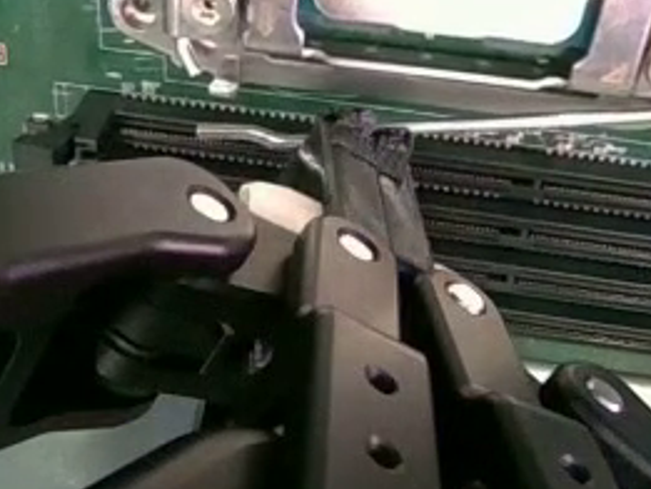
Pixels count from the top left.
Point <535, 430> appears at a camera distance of ten centimetres.
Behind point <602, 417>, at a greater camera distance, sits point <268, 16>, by three centimetres.
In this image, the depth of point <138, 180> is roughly eleven centimetres.
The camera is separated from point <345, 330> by ten centimetres.
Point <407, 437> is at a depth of nine centimetres.
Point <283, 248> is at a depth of twelve centimetres.
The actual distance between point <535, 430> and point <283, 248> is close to four centimetres.
